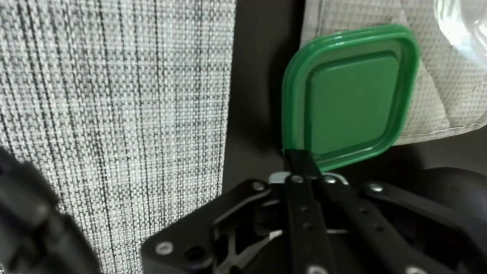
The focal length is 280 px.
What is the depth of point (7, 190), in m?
0.127
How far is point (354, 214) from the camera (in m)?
0.095
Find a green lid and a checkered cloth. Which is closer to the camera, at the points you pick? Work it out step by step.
Green lid: pixel (350, 74), depth ≈ 15.6 cm
Checkered cloth: pixel (115, 65), depth ≈ 12.3 cm
Comparison: 12.3 < 15.6
Answer: checkered cloth
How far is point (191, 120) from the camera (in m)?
0.147
